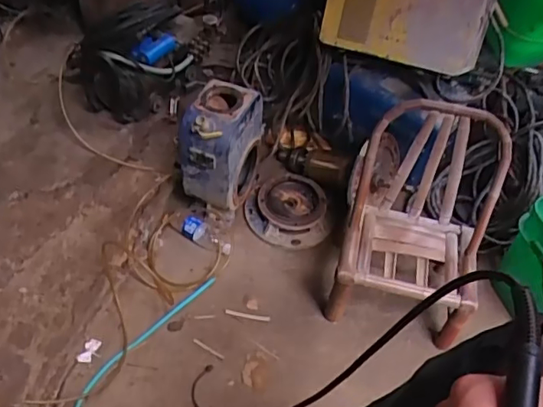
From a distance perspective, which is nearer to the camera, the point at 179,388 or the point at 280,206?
the point at 179,388

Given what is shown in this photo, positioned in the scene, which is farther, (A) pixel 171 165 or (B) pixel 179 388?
(A) pixel 171 165

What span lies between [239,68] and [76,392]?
1.25 m

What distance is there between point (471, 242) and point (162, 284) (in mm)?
836

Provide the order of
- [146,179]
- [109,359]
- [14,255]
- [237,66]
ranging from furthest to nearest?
[237,66] → [146,179] → [14,255] → [109,359]

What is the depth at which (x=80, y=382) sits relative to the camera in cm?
136.9

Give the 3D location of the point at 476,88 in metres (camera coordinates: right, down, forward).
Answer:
(0.646, -0.363, 1.721)

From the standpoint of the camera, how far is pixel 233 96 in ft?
4.82

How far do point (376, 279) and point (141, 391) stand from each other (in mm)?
641

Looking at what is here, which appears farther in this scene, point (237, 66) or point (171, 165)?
point (237, 66)

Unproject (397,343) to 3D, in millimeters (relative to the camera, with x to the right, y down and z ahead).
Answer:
(327, 365, 1421)

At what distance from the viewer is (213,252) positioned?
160.4 cm

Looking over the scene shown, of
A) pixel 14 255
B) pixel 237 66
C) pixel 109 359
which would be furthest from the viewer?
pixel 237 66

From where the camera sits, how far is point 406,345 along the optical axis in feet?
4.73

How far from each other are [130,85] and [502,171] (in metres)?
1.19

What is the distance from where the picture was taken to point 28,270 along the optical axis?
59.61 inches

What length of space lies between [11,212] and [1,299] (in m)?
0.31

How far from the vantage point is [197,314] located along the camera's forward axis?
147.9 cm

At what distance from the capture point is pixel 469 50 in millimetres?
1470

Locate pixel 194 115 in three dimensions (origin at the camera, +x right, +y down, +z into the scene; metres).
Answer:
(-0.200, -0.229, 1.414)

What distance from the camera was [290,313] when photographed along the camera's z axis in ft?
4.97

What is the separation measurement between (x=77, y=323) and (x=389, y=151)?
39.00 inches

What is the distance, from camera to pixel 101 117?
6.319 feet
